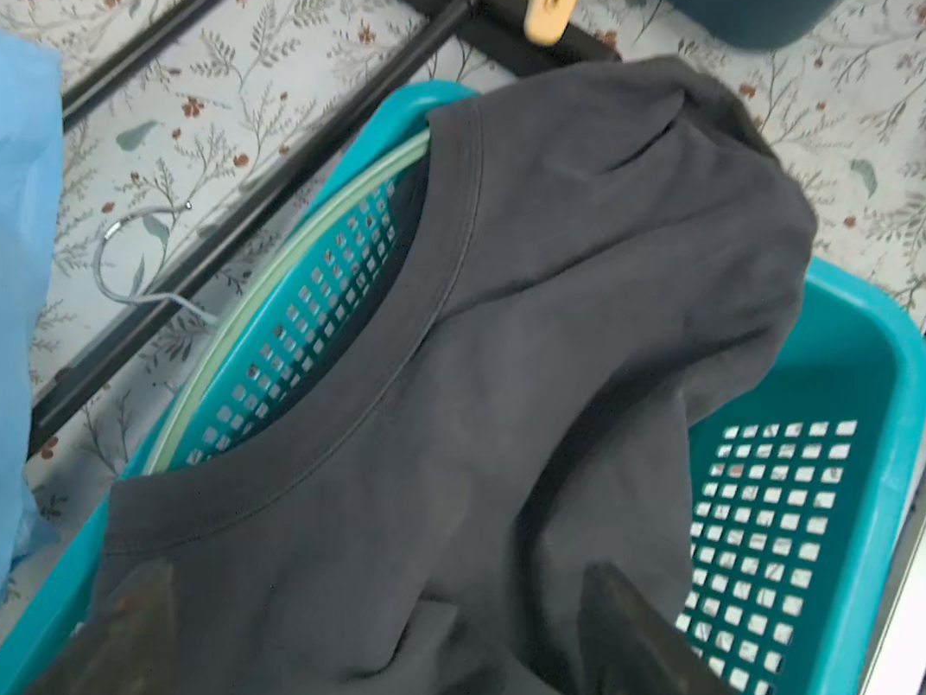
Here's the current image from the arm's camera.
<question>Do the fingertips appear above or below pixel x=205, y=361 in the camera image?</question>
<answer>below</answer>
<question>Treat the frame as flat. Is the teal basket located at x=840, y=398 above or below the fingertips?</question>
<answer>above</answer>
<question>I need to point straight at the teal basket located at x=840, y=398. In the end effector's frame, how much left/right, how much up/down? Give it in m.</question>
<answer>0.199 m to the right, 0.075 m down</answer>
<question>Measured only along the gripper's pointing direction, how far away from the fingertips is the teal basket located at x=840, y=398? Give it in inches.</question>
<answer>5.5 in</answer>
